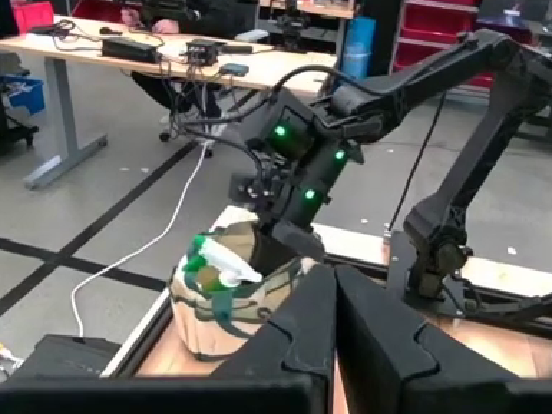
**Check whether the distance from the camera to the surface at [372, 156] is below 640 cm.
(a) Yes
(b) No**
a

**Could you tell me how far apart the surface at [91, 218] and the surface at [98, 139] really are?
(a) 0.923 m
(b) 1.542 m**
a

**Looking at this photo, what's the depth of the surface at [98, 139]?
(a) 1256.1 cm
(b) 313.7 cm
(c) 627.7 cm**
b

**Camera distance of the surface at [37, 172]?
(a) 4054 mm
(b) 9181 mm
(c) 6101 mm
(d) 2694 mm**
d

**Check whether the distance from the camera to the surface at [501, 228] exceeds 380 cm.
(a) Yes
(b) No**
b

